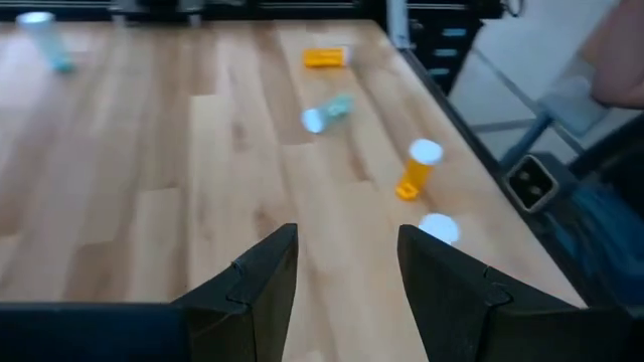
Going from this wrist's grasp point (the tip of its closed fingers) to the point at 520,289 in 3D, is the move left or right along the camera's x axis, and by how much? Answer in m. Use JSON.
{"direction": "right", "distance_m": 0.029}

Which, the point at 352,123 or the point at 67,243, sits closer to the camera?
the point at 67,243

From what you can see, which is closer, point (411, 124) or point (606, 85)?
point (411, 124)

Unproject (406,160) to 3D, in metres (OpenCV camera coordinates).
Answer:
(0.091, -0.026, 0.364)

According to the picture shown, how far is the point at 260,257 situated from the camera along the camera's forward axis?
78 mm

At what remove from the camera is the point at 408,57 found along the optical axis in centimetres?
51.8

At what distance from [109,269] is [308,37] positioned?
1.423ft

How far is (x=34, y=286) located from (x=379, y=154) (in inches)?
12.67

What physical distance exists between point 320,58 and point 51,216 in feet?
1.178

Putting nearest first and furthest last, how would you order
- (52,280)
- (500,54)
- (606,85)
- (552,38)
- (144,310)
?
1. (144,310)
2. (52,280)
3. (606,85)
4. (500,54)
5. (552,38)

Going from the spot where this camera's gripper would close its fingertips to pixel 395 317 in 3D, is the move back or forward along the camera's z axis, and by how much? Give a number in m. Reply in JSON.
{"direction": "forward", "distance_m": 0.141}

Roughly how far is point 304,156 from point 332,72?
0.577 ft

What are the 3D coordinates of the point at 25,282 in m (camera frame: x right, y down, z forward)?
(-0.219, 0.072, 0.237)

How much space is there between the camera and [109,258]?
0.837 ft

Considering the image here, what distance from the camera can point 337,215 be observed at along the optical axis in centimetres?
30.5

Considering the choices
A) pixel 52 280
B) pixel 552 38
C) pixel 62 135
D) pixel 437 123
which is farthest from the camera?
pixel 552 38

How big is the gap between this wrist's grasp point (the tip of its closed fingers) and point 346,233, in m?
0.187

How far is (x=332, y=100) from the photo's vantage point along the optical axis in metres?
0.422

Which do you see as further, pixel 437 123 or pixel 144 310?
pixel 437 123

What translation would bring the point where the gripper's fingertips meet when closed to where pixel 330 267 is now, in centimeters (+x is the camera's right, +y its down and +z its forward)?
(-0.5, 5.1, 16.2)

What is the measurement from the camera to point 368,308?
9.96 inches

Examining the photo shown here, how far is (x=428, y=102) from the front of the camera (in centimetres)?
44.3

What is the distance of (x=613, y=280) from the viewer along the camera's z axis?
283mm

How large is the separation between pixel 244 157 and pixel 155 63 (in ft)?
0.709

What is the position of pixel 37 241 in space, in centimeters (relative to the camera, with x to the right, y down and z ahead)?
(-22.9, 4.6, 25.7)

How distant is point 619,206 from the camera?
302mm
